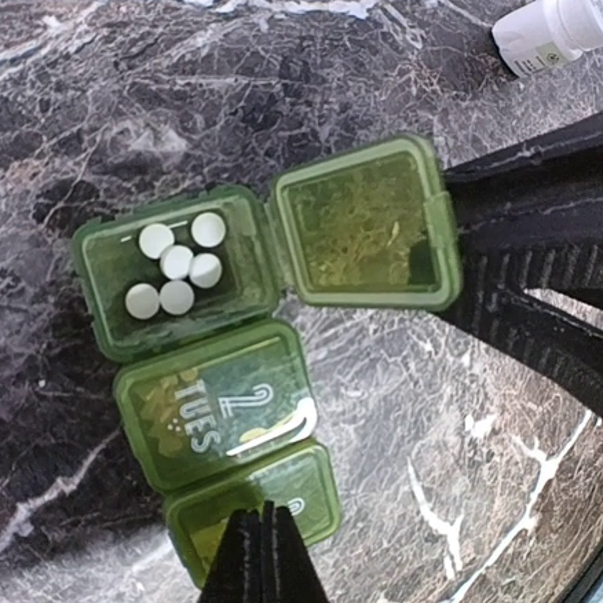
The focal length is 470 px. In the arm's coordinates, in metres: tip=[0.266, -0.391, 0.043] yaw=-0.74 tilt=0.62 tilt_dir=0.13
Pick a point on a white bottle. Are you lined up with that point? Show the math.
White bottle: pixel (548, 33)
Where the gripper would land if it went straight down: (216, 481)
Offset right in the picture ~ 0.126 m
Offset up in the picture ~ 0.150 m
Picture right, in the arm's axes = (cos(yaw), sin(yaw)) = (cos(-0.74), sin(-0.74)) = (0.738, -0.674)
Picture up, in the arm's axes = (-sin(yaw), cos(yaw)) = (0.674, 0.738)
Move = offset right * picture right + offset up * picture up = 0.126 * (0.738, -0.674) + 0.150 * (0.674, 0.738) = (0.194, 0.026) m
Goal = tip + move = (0.266, -0.391) + (0.194, 0.026) = (0.460, -0.365) m
Distance to move = sqrt(0.194**2 + 0.026**2) = 0.196 m
Lined up (within 0.02 m)? 0.196 >= 0.02, so no
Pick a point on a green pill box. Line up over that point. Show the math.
Green pill box: pixel (353, 229)
Where the gripper would land if it went straight down: (216, 481)
Offset right in the picture ~ 0.013 m
Offset up in the picture ~ 0.062 m
Picture right, in the arm's axes = (cos(yaw), sin(yaw)) = (cos(-0.74), sin(-0.74)) = (0.738, -0.674)
Picture up, in the arm's axes = (-sin(yaw), cos(yaw)) = (0.674, 0.738)
Move = offset right * picture right + offset up * picture up = 0.013 * (0.738, -0.674) + 0.062 * (0.674, 0.738) = (0.051, 0.037) m
Goal = tip + move = (0.266, -0.391) + (0.051, 0.037) = (0.317, -0.354) m
Distance to move = sqrt(0.051**2 + 0.037**2) = 0.063 m
Lined up to begin with (within 0.02 m)? 0.063 >= 0.02, so no
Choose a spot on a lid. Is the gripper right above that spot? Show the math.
Lid: pixel (205, 408)
Where the gripper would land if it went straight down: (216, 481)
Offset right in the picture ~ -0.011 m
Offset up in the picture ~ 0.027 m
Picture right, in the arm's axes = (cos(yaw), sin(yaw)) = (cos(-0.74), sin(-0.74)) = (0.738, -0.674)
Picture up, in the arm's axes = (-sin(yaw), cos(yaw)) = (0.674, 0.738)
Move = offset right * picture right + offset up * picture up = -0.011 * (0.738, -0.674) + 0.027 * (0.674, 0.738) = (0.010, 0.027) m
Goal = tip + move = (0.266, -0.391) + (0.010, 0.027) = (0.276, -0.364) m
Distance to move = sqrt(0.010**2 + 0.027**2) = 0.029 m
Lined up (within 0.02 m)? 0.029 >= 0.02, so no
